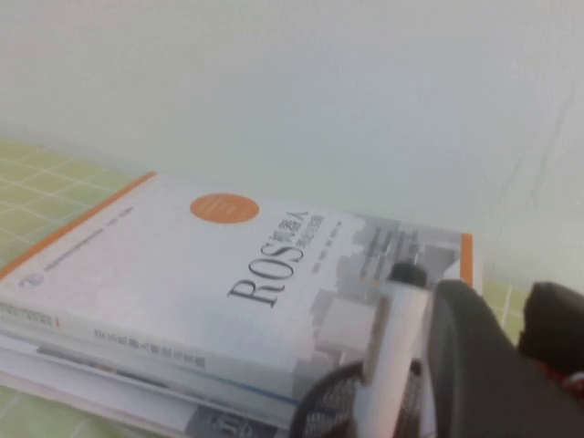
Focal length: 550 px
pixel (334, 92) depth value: 47.3 cm
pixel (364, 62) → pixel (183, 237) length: 21.2 cm
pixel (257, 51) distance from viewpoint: 48.9 cm
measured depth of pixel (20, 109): 65.4 cm
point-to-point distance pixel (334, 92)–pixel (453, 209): 14.2 cm
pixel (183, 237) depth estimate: 36.4 cm
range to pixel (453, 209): 47.0 cm
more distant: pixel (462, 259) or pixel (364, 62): Pixel (364, 62)
